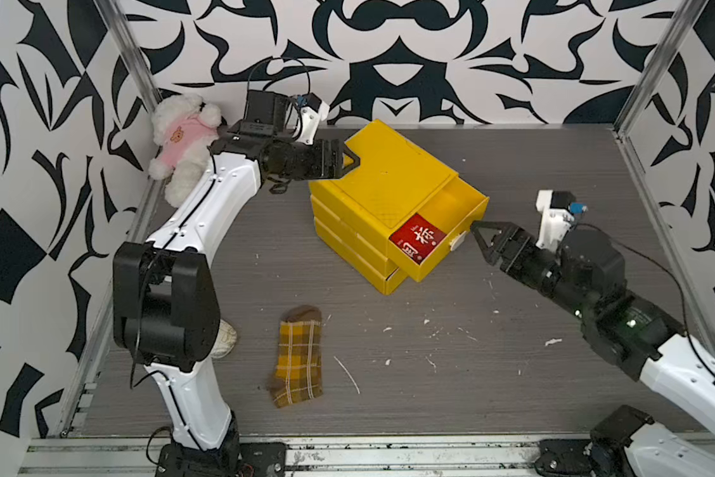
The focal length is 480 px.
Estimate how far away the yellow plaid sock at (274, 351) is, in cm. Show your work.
Opposite edges: (269, 389), (280, 313)
True size ≈ 13.1 cm
Size in pixels = √((280 - 269)² + (389 - 313)²) = 77 px
Distance from the camera = focal length · true size / size in pixels = 480 · 13.1 / 77 = 81.7 cm
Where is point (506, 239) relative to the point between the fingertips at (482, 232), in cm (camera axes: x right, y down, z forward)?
1.2, -0.1, -9.5
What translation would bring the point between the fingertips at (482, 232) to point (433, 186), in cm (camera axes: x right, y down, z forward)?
-6.9, -7.1, 7.2
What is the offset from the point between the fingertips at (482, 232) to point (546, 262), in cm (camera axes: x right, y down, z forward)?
6.1, 2.8, -11.2
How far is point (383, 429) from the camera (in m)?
0.79
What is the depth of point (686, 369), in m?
0.51
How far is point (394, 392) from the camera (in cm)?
83.3
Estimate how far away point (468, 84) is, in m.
1.17
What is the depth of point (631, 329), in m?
0.55
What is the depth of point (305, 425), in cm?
80.1
